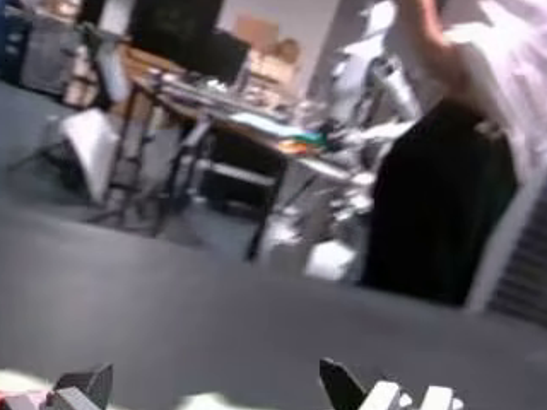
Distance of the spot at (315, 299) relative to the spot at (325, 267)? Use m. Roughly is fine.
2.3 m

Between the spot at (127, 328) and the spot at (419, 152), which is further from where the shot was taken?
the spot at (419, 152)

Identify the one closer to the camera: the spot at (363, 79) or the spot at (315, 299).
the spot at (315, 299)

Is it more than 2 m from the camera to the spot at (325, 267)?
yes

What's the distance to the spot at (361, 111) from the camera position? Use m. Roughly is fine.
2.9 m

